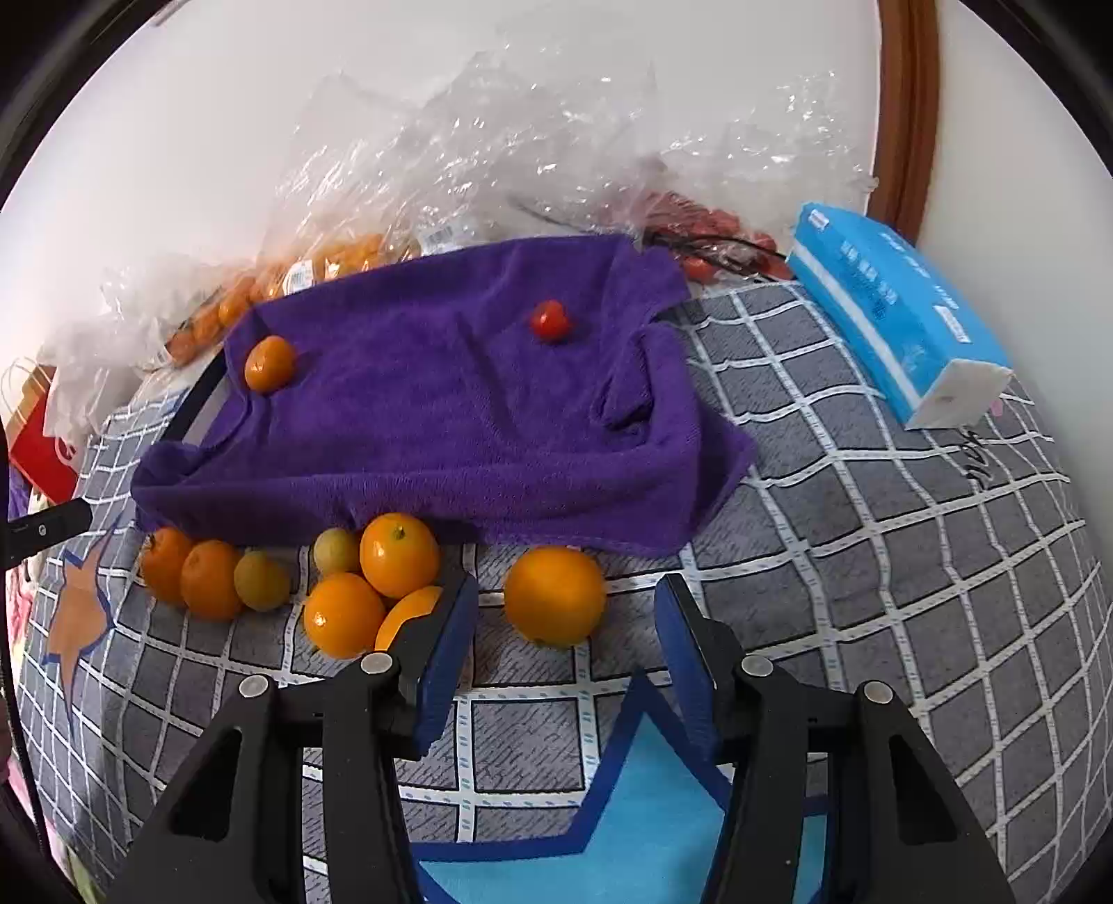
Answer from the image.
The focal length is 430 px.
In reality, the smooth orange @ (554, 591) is 3.2 cm wide.
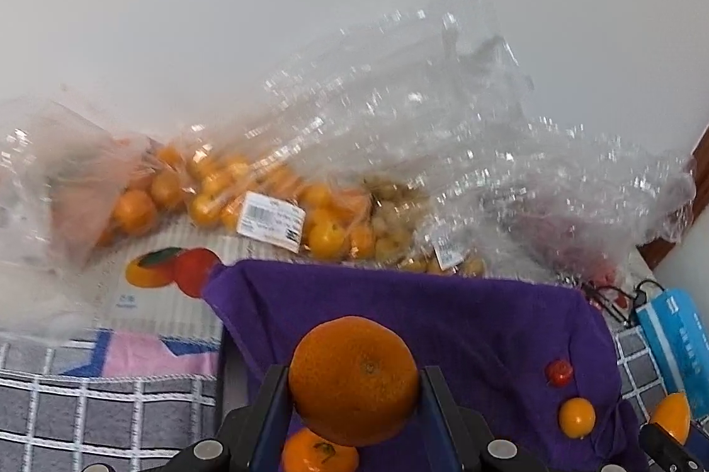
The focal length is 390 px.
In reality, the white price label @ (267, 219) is 3.6 cm wide.
